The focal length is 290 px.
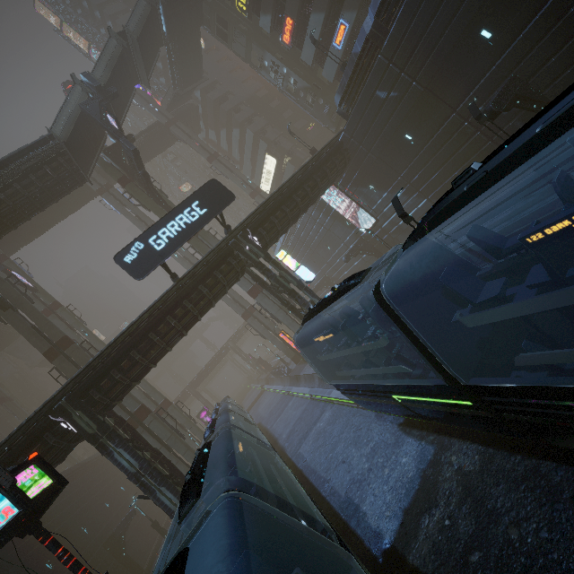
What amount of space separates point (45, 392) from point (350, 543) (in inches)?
3417

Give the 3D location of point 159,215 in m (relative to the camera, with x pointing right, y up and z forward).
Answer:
(-13.28, 7.41, 29.83)

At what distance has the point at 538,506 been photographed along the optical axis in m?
6.40

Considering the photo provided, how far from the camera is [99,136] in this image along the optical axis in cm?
2911

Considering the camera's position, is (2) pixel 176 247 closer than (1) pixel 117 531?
Yes

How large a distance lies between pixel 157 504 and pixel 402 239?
27.7 meters

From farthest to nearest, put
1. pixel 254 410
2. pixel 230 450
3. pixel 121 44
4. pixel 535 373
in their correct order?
pixel 254 410 → pixel 121 44 → pixel 230 450 → pixel 535 373

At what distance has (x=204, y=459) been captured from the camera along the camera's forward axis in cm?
871

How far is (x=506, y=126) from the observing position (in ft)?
55.1

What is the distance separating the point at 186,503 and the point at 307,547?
8.68ft

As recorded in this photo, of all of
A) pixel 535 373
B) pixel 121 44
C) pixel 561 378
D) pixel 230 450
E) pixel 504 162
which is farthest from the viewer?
pixel 121 44

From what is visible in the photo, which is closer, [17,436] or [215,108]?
[17,436]

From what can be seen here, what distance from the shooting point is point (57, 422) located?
585 inches

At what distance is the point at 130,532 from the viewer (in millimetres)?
33344

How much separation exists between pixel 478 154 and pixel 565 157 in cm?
460

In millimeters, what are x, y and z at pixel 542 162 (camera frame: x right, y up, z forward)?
(11516, 5606, 12953)

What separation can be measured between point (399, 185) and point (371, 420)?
18587mm

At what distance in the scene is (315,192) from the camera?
75.7 feet

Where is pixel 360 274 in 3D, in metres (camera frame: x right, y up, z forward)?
(2.02, 0.33, 7.92)

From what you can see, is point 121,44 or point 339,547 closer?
point 339,547

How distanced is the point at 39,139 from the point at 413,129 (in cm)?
2900

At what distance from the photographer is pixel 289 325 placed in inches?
1139

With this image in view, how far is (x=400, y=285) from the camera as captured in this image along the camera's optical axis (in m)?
6.27
